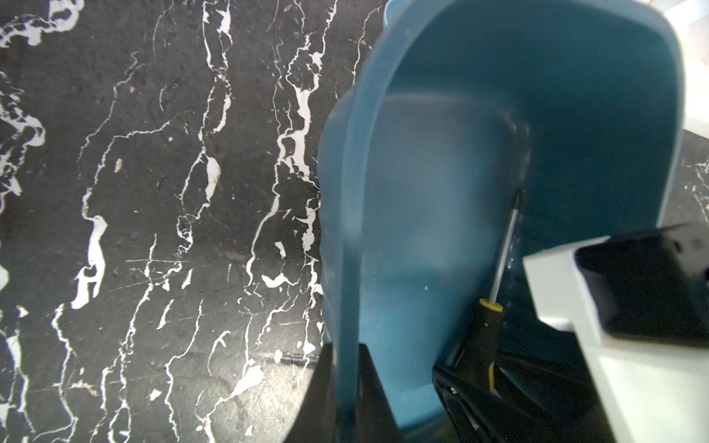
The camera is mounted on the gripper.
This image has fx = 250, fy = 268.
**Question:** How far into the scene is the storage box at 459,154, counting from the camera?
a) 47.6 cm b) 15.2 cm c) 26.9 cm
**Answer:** b)

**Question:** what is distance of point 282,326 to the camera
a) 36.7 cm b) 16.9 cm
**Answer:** b)

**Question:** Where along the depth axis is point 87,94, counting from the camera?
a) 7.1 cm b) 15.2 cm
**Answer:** b)

